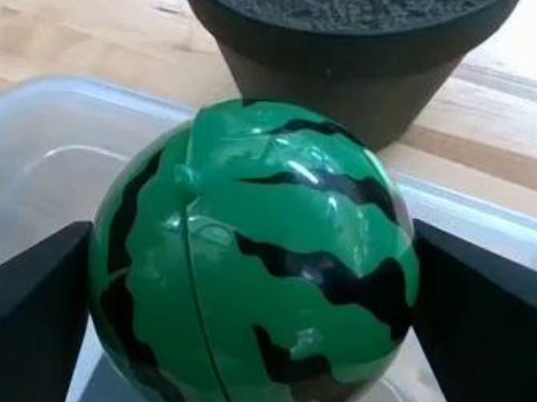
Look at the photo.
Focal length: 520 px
[request] If this photo were placed immediately to the right of another photo, would the large pot near x=364, y=77 be closer to the join than to this photo's outer edge?
[reply] no
[request] If you guide a person facing the camera toward the large pot near x=364, y=77 by clock directions, with 12 straight ahead, is it closer to 9 o'clock or 3 o'clock?
[reply] 9 o'clock
